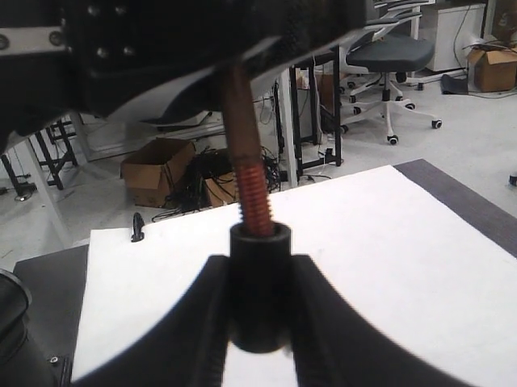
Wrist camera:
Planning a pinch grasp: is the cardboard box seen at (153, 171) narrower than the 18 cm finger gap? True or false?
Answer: false
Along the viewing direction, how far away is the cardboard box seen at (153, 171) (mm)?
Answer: 2030 mm from the camera.
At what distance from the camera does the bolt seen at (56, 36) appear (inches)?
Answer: Looks like 5.0 in.
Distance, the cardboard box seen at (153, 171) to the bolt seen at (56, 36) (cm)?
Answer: roughly 196.2 cm
